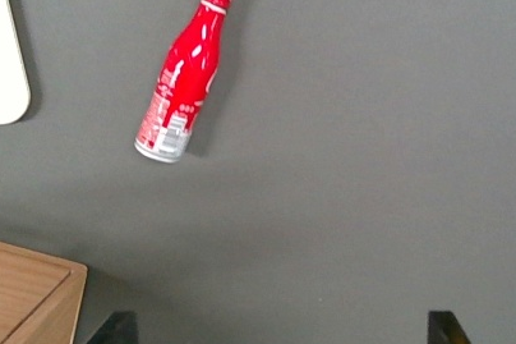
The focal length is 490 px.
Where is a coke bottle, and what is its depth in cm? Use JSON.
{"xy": [182, 92], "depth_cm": 49.8}
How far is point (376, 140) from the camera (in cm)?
55.7
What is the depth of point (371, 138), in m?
0.556
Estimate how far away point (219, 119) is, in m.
0.551
